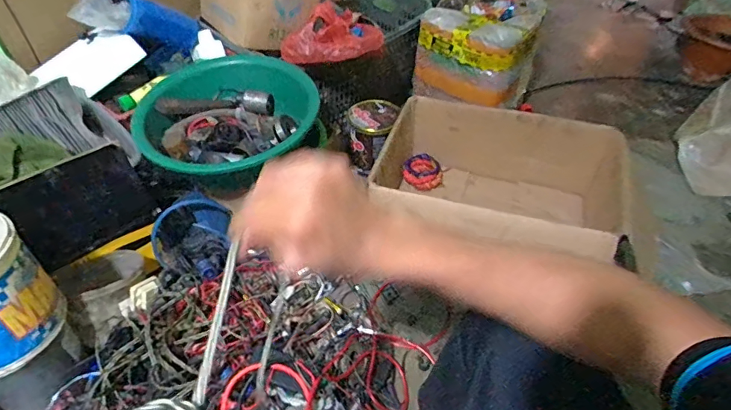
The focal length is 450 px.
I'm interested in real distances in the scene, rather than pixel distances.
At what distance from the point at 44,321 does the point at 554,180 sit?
1.086 m

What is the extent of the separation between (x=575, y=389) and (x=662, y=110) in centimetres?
127.0

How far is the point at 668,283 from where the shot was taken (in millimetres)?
936

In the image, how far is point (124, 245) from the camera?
0.924 m

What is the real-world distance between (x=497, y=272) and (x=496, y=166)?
87.7cm

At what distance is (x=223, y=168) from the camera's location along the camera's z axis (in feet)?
2.771

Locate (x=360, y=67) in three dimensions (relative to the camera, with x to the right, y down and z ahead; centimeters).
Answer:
(-1.4, -37.1, 122.0)

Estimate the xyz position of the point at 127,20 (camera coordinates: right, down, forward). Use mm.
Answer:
(-496, -385, 947)

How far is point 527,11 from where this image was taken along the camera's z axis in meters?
1.222

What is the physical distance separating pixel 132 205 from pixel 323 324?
44.9 centimetres

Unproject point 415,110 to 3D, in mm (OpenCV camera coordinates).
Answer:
(130, -244, 1177)

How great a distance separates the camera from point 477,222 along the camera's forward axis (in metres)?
0.849

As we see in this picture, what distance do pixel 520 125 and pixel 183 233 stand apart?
2.614ft

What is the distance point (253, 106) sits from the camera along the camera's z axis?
3.364ft

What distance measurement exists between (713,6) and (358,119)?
1.518 meters

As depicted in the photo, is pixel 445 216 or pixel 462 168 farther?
pixel 462 168

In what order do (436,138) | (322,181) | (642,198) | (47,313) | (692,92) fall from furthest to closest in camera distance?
(692,92) > (436,138) > (642,198) > (47,313) > (322,181)

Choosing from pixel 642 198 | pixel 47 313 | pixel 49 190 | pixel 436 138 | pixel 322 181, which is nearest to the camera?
pixel 322 181

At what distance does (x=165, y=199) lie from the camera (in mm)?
945

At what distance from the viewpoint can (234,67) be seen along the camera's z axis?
1.015 meters

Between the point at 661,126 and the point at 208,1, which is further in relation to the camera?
the point at 661,126

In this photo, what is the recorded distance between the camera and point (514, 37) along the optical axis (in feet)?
3.661

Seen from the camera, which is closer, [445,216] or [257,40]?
[445,216]
